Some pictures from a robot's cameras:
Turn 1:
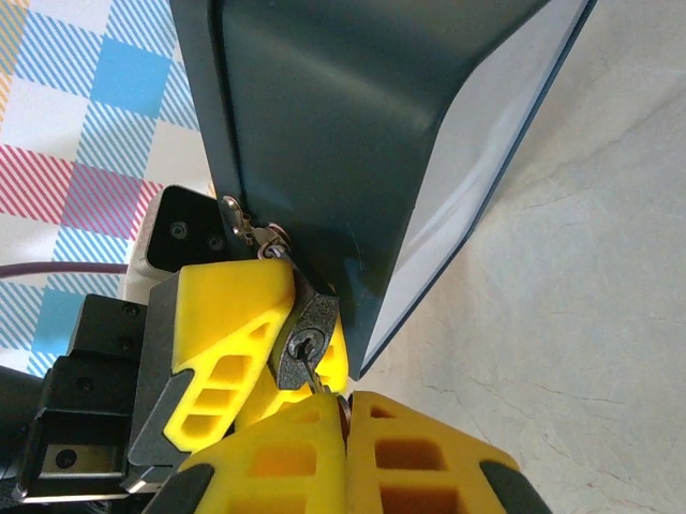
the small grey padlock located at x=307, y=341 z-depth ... 12.1 centimeters
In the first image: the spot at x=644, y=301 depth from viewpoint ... 15.6 centimeters
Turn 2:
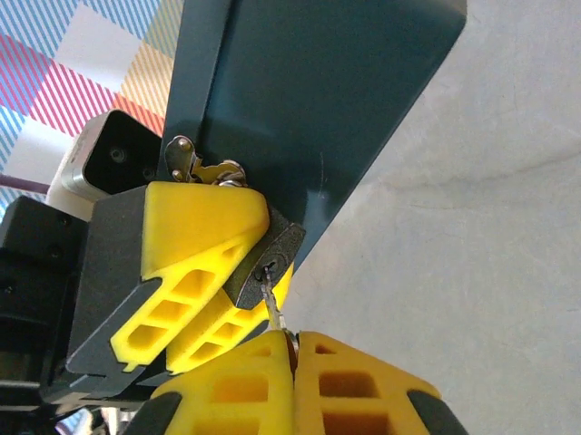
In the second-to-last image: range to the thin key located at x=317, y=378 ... 12.9 centimeters
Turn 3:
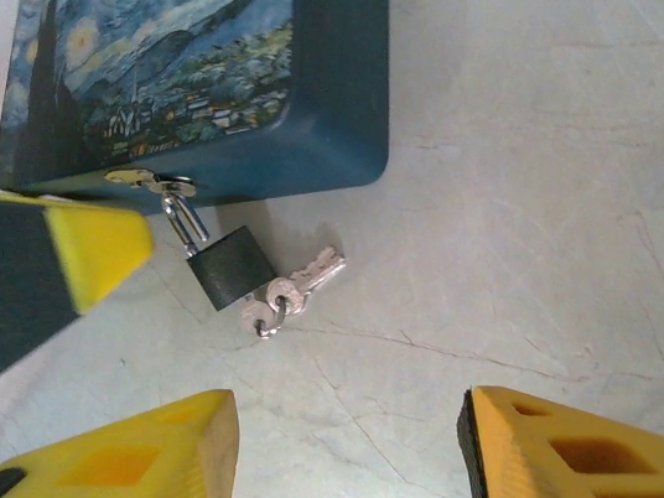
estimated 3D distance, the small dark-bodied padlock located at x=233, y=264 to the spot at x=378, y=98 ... 9.6 centimeters
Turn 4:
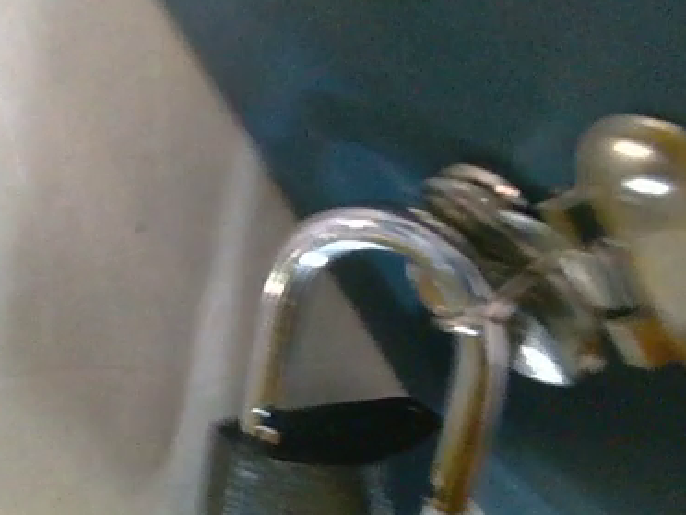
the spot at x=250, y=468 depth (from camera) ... 8.3 centimeters
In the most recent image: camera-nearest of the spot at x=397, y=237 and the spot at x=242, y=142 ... the spot at x=397, y=237
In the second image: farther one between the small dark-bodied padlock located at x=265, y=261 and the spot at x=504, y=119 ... the spot at x=504, y=119
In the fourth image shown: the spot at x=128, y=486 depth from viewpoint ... 9.5 centimeters
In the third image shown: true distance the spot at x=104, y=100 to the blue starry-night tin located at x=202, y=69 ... 5.2 centimeters
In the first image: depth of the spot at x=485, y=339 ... 23.2 centimeters
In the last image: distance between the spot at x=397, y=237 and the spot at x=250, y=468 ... 3.1 centimeters
